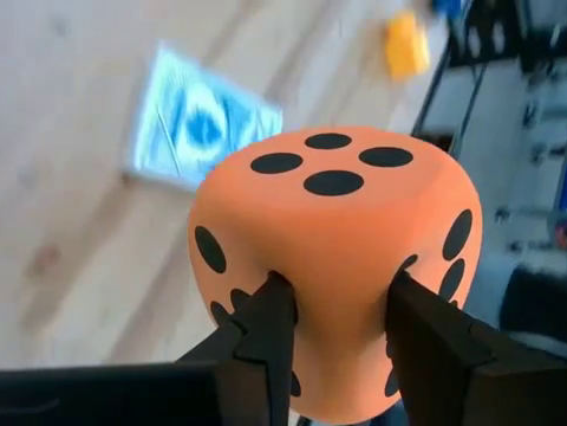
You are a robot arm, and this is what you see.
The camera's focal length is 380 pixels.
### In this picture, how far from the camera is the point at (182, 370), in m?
Estimated at 0.036 meters.

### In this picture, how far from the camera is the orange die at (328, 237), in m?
Estimated at 0.088 meters.

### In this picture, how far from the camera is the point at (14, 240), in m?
Estimated at 0.173 meters.

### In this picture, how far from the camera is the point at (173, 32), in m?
Estimated at 0.220 meters.

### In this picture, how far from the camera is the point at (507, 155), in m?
Estimated at 3.198 meters.

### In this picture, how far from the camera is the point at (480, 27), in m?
Estimated at 0.676 meters.

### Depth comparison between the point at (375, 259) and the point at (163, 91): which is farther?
I'd go with the point at (163, 91).

